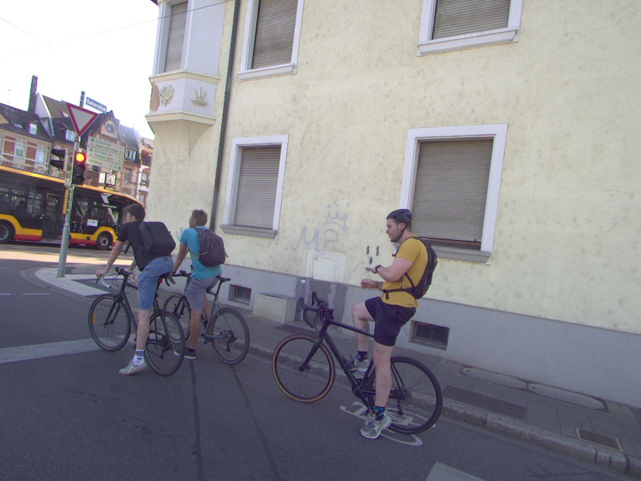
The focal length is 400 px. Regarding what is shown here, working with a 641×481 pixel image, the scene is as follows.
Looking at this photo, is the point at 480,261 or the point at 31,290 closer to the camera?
the point at 480,261

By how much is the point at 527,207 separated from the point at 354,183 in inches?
112

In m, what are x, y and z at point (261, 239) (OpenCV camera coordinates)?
(-1.26, -0.02, 8.30)

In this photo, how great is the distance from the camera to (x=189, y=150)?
31.1 ft

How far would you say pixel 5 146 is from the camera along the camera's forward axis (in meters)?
48.3

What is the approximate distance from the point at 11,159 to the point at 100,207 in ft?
133

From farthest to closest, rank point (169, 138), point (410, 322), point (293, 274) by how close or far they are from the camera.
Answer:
point (169, 138) > point (293, 274) > point (410, 322)

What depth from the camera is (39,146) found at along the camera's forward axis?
169 feet

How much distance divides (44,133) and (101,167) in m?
55.1

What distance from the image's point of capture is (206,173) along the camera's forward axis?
9.19 meters

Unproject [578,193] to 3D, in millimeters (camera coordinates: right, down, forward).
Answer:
(3616, -634, 5762)

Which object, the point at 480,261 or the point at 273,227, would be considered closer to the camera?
the point at 480,261

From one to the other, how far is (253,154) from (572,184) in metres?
5.96

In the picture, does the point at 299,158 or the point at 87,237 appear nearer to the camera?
the point at 299,158

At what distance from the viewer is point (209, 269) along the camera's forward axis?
498 cm

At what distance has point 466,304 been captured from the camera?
633 centimetres

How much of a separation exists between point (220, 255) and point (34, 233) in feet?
56.2

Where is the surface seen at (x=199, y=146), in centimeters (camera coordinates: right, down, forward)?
(-288, -214, 934)

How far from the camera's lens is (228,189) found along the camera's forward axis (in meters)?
8.84

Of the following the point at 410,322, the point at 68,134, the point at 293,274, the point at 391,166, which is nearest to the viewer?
the point at 410,322

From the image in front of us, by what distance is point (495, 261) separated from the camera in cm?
618

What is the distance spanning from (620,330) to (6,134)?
62.8m

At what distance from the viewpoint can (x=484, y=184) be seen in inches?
256
